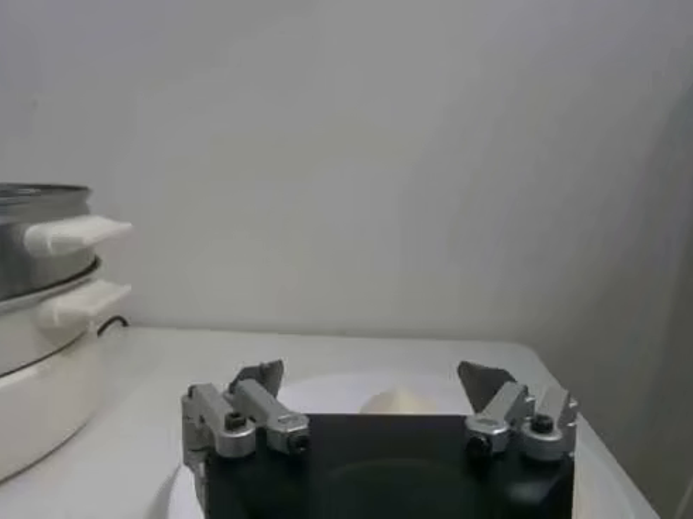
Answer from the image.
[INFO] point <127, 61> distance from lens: 0.653 m
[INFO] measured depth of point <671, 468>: 0.690 m
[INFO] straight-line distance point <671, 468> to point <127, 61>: 0.991 m
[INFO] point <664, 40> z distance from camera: 0.578 m
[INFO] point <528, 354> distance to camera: 0.618 m
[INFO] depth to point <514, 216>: 0.638 m
